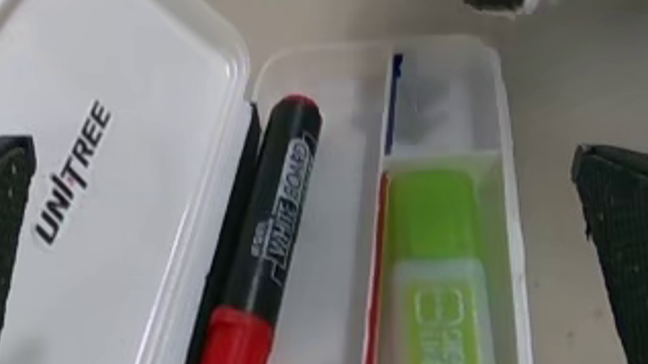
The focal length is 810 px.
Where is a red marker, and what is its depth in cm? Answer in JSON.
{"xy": [242, 326], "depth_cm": 21.1}
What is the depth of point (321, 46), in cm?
31.4
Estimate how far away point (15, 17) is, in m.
0.220
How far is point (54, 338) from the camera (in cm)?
18.3
